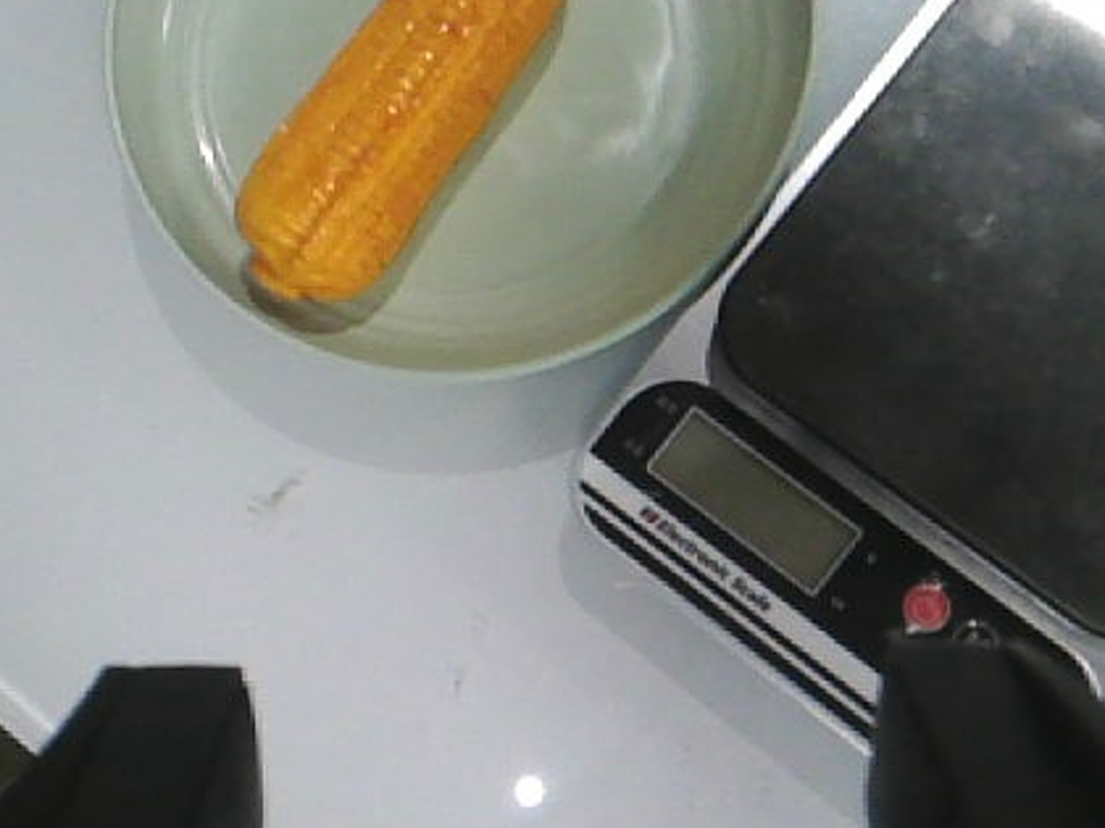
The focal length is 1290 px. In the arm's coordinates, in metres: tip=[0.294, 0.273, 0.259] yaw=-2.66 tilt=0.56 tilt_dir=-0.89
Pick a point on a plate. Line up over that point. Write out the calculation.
Plate: at (638, 145)
Going straight down, the gripper lands at: (673, 676)
Gap right in the picture: about -0.005 m
Gap up in the picture: about 0.147 m
Picture right, in the arm's axes = (cos(yaw), sin(yaw)) = (cos(-2.66), sin(-2.66)) = (-0.886, -0.463)
Picture up, in the arm's axes = (-sin(yaw), cos(yaw)) = (0.463, -0.886)
Move = gap right * picture right + gap up * picture up = -0.005 * (-0.886, -0.463) + 0.147 * (0.463, -0.886) = (0.072, -0.128) m
Target = tip + move = (0.294, 0.273) + (0.072, -0.128) = (0.366, 0.145) m
Length of the move = sqrt(0.072^2 + (-0.128)^2) = 0.147 m
Lined up to begin with (within 0.02 m)? 0.147 >= 0.02, so no
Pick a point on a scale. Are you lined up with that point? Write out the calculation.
Scale: at (1019, 369)
Going straight down, the gripper lands at: (673, 676)
Gap right in the picture: about 0.088 m
Gap up in the picture: about 0.073 m
Picture right, in the arm's axes = (cos(yaw), sin(yaw)) = (cos(-2.66), sin(-2.66)) = (-0.886, -0.463)
Picture up, in the arm's axes = (-sin(yaw), cos(yaw)) = (0.463, -0.886)
Move = gap right * picture right + gap up * picture up = 0.088 * (-0.886, -0.463) + 0.073 * (0.463, -0.886) = (-0.044, -0.105) m
Target = tip + move = (0.294, 0.273) + (-0.044, -0.105) = (0.250, 0.168) m
Length of the move = sqrt((-0.044)^2 + (-0.105)^2) = 0.114 m
Lined up (within 0.02 m)? 0.114 >= 0.02, so no
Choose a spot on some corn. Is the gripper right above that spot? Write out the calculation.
Corn: at (351, 166)
Going straight down, the gripper lands at: (673, 676)
Gap right in the picture: about -0.076 m
Gap up in the picture: about 0.131 m
Picture right, in the arm's axes = (cos(yaw), sin(yaw)) = (cos(-2.66), sin(-2.66)) = (-0.886, -0.463)
Picture up, in the arm's axes = (-sin(yaw), cos(yaw)) = (0.463, -0.886)
Move = gap right * picture right + gap up * picture up = -0.076 * (-0.886, -0.463) + 0.131 * (0.463, -0.886) = (0.128, -0.081) m
Target = tip + move = (0.294, 0.273) + (0.128, -0.081) = (0.422, 0.192) m
Length of the move = sqrt(0.128^2 + (-0.081)^2) = 0.151 m
Lined up (within 0.02 m)? 0.151 >= 0.02, so no
